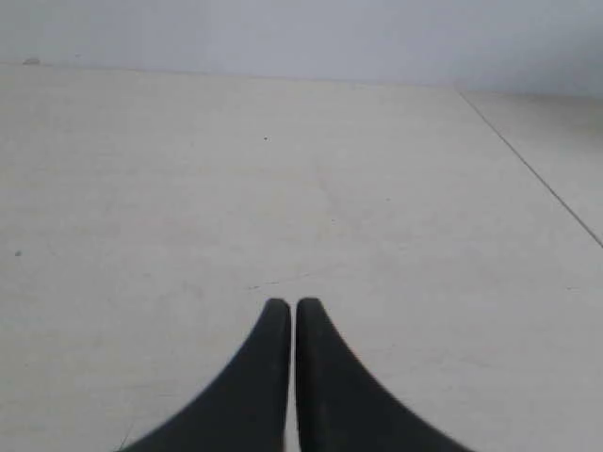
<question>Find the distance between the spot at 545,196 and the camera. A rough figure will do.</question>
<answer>44 cm</answer>
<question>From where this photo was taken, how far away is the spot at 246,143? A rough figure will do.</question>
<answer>45 cm</answer>
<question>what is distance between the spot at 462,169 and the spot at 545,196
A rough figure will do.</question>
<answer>8 cm</answer>
